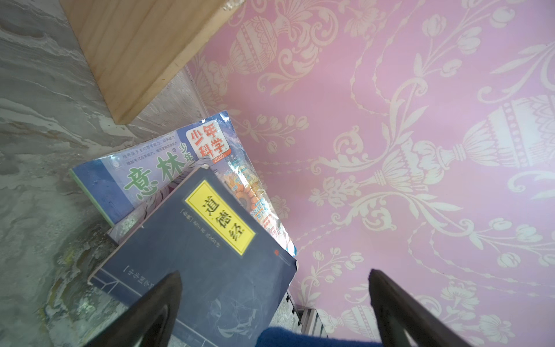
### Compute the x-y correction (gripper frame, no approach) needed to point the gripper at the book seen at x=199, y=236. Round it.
3 in to the left / 3 in down.

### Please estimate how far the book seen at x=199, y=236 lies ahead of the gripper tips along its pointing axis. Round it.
4 in.

